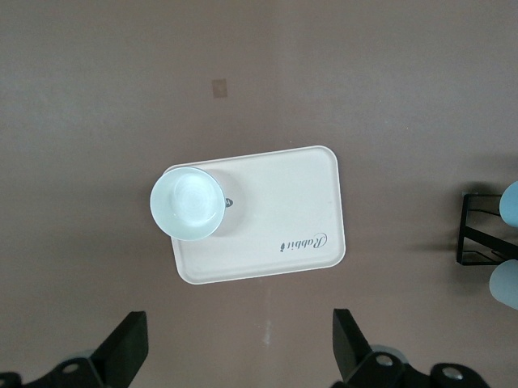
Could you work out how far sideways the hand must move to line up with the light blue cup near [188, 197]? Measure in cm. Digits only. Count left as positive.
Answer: 11.6
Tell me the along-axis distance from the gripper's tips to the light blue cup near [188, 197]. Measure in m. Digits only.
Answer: 0.377
